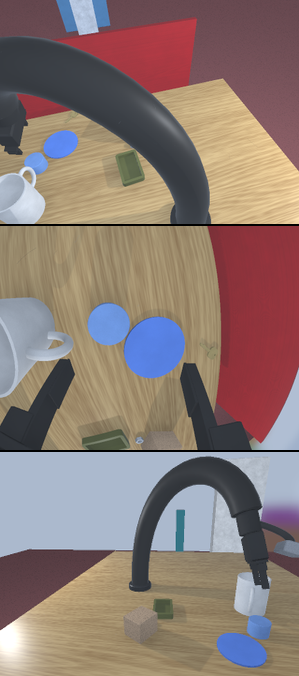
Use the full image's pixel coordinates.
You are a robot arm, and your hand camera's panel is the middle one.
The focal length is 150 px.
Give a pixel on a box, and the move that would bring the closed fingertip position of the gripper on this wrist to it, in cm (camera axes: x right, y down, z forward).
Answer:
(161, 441), offset (4.2, 19.9, 17.5)

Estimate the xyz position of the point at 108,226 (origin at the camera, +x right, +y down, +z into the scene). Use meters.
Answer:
(-0.055, -0.153, 0.156)

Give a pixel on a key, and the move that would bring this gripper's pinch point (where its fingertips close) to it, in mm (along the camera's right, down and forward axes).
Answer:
(210,352), offset (130, 8, 181)

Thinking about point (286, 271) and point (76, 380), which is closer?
point (76, 380)

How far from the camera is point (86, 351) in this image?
0.637ft

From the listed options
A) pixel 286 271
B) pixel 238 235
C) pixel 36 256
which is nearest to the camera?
pixel 36 256

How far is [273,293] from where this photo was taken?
1.147 feet

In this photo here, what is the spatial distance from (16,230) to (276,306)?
2.158ft

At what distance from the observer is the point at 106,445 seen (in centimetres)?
25.3

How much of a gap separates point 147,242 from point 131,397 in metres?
0.249

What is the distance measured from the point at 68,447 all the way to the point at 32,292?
32.0 centimetres

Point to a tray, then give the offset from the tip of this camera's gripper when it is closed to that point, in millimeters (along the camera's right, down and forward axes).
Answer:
(107, 444), offset (-74, 214, 171)

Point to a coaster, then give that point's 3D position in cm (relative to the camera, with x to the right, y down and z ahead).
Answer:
[154,347], at (0.7, 1.4, 22.1)

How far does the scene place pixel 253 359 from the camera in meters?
0.497

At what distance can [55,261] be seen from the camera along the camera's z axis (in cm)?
14.8

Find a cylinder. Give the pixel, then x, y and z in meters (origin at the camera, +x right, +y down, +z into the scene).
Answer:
(108, 323), at (-0.045, -0.016, 0.159)

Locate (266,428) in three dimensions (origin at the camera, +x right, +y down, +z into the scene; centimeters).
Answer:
(53.1, 40.0, 42.3)

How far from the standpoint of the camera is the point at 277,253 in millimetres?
278

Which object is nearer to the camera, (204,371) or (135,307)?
(135,307)

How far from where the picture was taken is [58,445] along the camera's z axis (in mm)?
220

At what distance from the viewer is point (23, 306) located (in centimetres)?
10.4

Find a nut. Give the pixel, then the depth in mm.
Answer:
[139,440], 267 mm

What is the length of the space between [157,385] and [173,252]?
0.719ft
